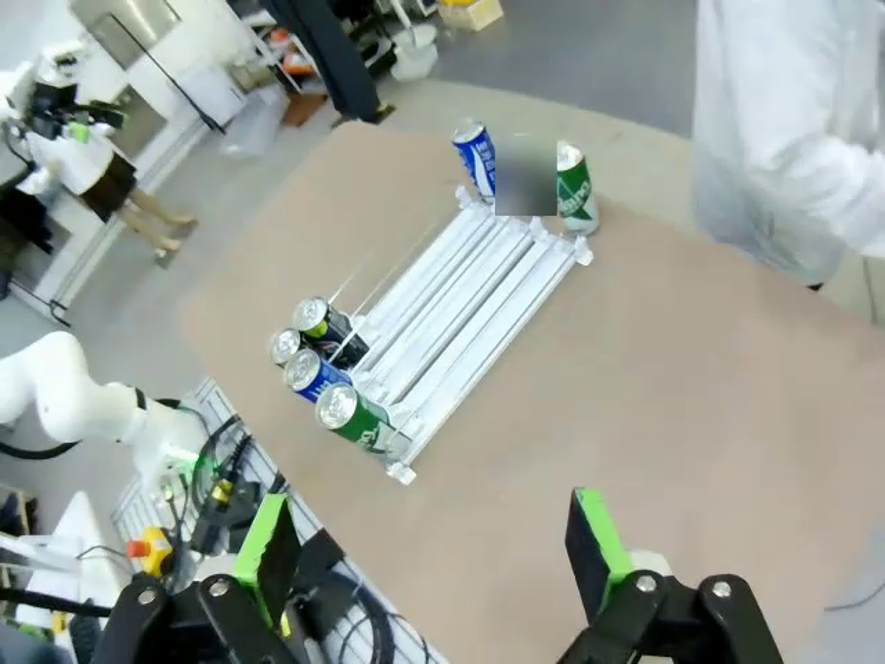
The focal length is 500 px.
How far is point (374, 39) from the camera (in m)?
2.992
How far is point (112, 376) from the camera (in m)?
2.696
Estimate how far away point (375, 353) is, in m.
0.701
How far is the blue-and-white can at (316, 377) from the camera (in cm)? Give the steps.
True span ≈ 4.7 cm
Opposite edges: (303, 396), (327, 362)
Span in the image = √((327 - 303)² + (396 - 362)²) = 42 px
Depth = focal length × true span / span in the image = 500 × 4.7 / 42 = 56.0 cm
